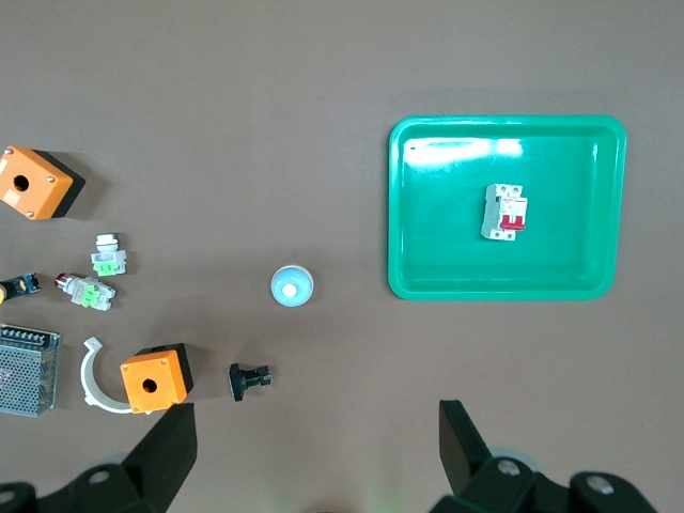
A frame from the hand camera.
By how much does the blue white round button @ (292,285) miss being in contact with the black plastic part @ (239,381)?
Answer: 11 cm
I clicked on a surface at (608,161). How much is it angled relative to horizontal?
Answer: 65°
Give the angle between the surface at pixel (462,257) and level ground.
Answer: 0°
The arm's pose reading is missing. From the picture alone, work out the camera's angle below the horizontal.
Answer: 82°
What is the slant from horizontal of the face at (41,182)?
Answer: 7°
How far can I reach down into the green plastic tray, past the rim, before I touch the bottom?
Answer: 3 cm
